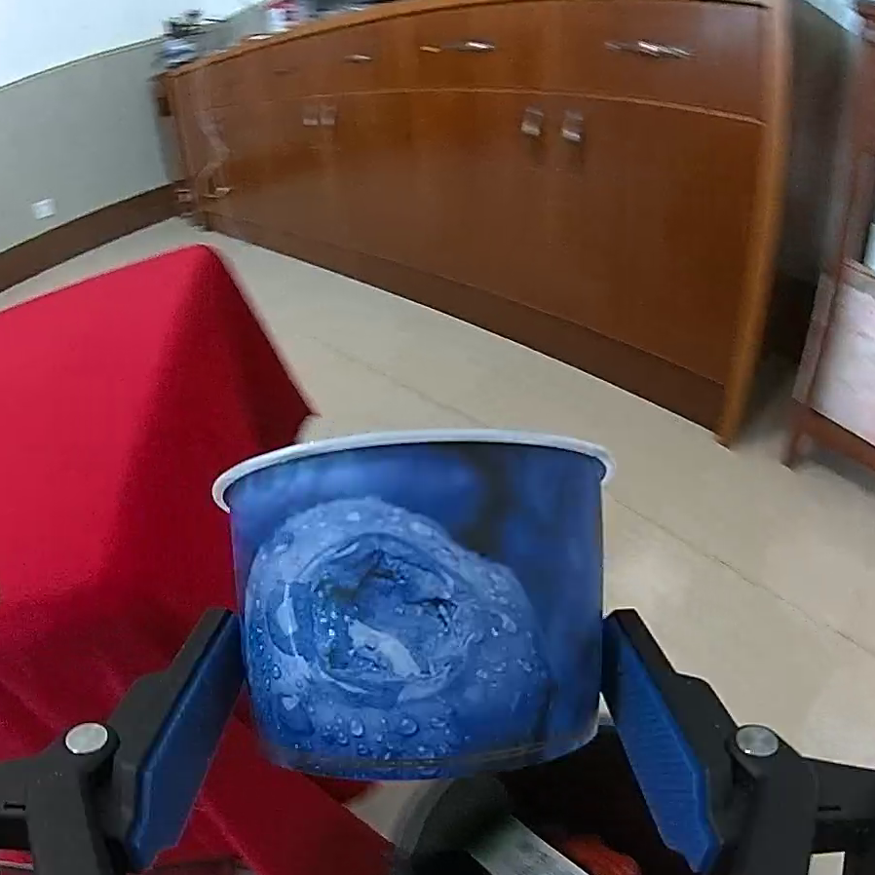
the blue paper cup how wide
0.06 m

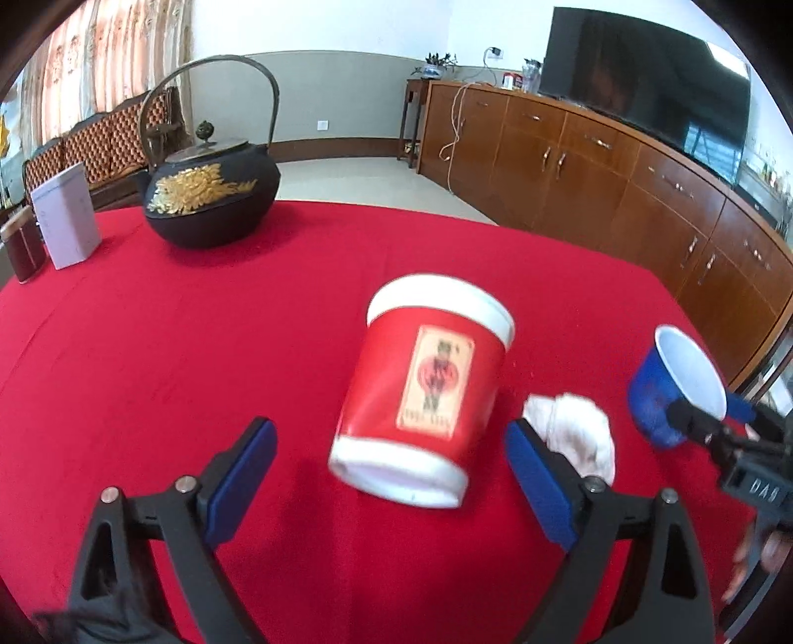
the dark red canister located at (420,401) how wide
0.05 m

